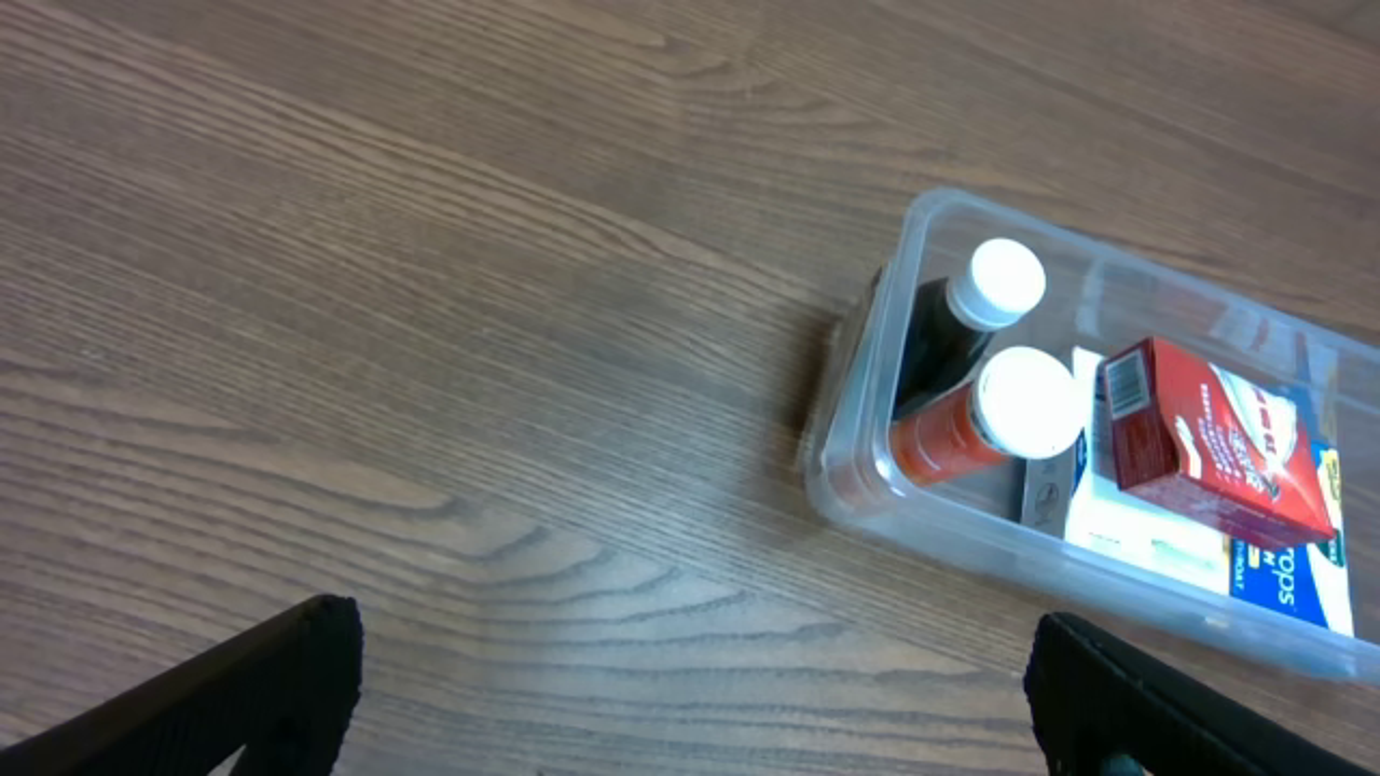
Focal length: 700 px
A tally swapped the sizes of the two items. Which item, the white ribbed cap at pixel (995, 292) or the red box at pixel (1210, 434), did it record as the large one?
=> the white ribbed cap
Is it false that the white ribbed cap at pixel (995, 292) sits right of the photo's centre?
=> no
Would a sticker reading 'bigger of the pair' be misplaced if it went on the white ribbed cap at pixel (995, 292) rather than the red box at pixel (1210, 434)?
=> yes
Someone directly in front of the camera, looking back at it, wants to face the red box at pixel (1210, 434). Should they turn left or right?
=> left
